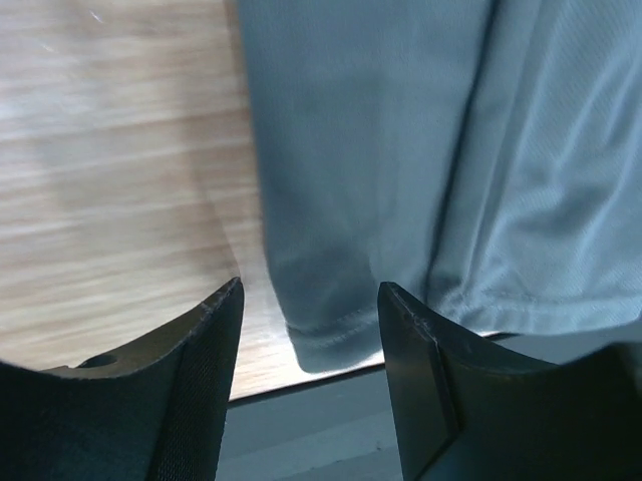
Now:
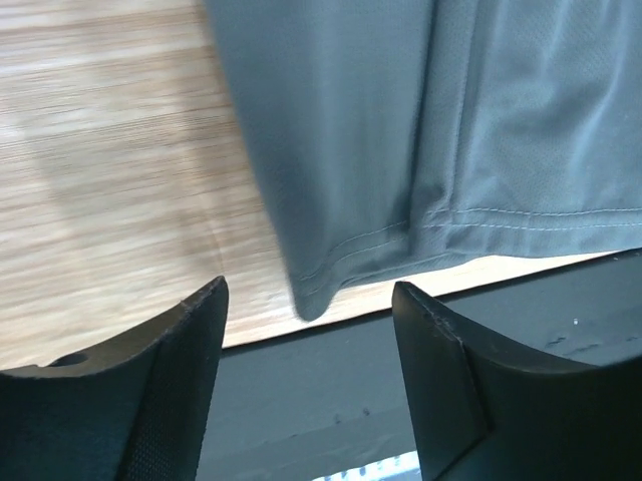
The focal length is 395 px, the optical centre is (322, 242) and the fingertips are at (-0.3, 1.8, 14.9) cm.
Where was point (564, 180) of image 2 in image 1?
[567, 271]
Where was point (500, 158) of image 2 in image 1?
[512, 251]
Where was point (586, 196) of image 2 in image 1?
[586, 284]
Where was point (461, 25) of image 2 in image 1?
[490, 142]
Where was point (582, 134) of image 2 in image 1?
[587, 230]
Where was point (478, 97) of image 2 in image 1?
[500, 204]
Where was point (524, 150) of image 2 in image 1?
[534, 245]
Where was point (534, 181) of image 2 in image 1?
[540, 271]
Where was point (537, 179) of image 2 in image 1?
[543, 269]
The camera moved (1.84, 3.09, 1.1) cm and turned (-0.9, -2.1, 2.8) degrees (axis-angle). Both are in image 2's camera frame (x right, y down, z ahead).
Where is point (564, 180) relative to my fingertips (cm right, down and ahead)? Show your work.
In image 1: (567, 271)
Lens distortion: small
Corrected for the turn = (567, 271) rotated by (0.9, 2.1, -2.8) degrees = (588, 253)
Parallax in y = 253 − 180 = 73 px
Pixels from centre = 253 − 242 = 11 px
Depth = (focal length × move down − pixels from centre × move ahead) ÷ parallax = (395 × 3.09 − 11 × 1.1) ÷ 73 = (1220.55 − 12.1) ÷ 73 = 1208.45 ÷ 73 = 16.6 cm
Right of the camera = (x − centre x) × depth ÷ focal length = (564 − 322) × 16.6 ÷ 395 = 10.2 cm
Down from the camera = (y − centre y) × depth ÷ focal length = (180 − 242) × 16.6 ÷ 395 = -2.6 cm
From the fingertips = (right, down, depth) − fingertips = (10.2, -2.6, 16.6) − (-0.3, 1.8, 14.9) = (10.5, -4.4, 1.7) cm
Between the fingers? no
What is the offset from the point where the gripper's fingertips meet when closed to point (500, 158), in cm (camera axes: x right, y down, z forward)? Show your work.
In image 1: (512, 251)
Lens distortion: small
Corrected for the turn = (512, 251) rotated by (0.9, 2.1, -2.8) degrees = (530, 235)
Parallax in y = 235 − 158 = 77 px
Pixels from centre = 235 − 242 = -7 px
Depth = (focal length × move down − pixels from centre × move ahead) ÷ parallax = (395 × 3.09 − (-7) × 1.1) ÷ 77 = (1220.55 − (-7.7)) ÷ 77 = 1228.25 ÷ 77 = 16.0 cm
Right of the camera = (x − centre x) × depth ÷ focal length = (500 − 322) × 16.0 ÷ 395 = 7.2 cm
Down from the camera = (y − centre y) × depth ÷ focal length = (158 − 242) × 16.0 ÷ 395 = -3.4 cm
From the fingertips = (right, down, depth) − fingertips = (7.2, -3.4, 16.0) − (-0.3, 1.8, 14.9) = (7.5, -5.2, 1.1) cm
Between the fingers? no
